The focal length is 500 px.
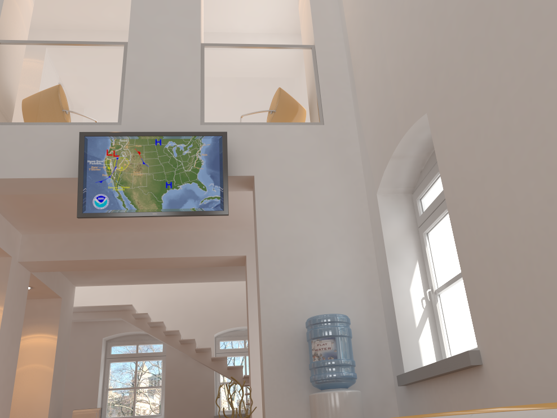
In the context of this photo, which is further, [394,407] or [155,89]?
[155,89]

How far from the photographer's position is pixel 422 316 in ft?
13.9

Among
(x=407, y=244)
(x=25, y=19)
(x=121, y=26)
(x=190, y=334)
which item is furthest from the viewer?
(x=190, y=334)

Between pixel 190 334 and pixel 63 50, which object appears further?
pixel 190 334

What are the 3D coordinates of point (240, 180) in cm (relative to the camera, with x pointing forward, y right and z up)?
(507, -39, 29)

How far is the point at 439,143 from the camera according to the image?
331 centimetres

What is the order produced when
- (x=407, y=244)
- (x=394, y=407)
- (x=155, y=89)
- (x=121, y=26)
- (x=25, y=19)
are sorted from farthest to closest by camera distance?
1. (x=121, y=26)
2. (x=25, y=19)
3. (x=155, y=89)
4. (x=407, y=244)
5. (x=394, y=407)

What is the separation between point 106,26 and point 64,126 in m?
4.06

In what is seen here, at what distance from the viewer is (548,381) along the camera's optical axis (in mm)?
2238

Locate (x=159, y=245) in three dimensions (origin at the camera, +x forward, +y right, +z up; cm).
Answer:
(717, -170, -52)

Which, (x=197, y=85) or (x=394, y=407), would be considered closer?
(x=394, y=407)

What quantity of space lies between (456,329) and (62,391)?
7.22m

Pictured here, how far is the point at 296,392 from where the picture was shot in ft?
13.8

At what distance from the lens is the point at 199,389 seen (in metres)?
10.1

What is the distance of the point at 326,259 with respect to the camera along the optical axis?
471 centimetres

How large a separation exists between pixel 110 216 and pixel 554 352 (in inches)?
146

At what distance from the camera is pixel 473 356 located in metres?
2.82

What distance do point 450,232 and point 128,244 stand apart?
178 inches

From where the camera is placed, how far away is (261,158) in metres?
5.09

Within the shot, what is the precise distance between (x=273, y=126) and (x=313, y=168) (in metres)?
0.65

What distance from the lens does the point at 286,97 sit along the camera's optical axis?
5.46 meters

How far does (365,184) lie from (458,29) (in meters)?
2.23

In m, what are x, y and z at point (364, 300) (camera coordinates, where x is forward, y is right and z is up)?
(4.58, 0.79, -0.84)
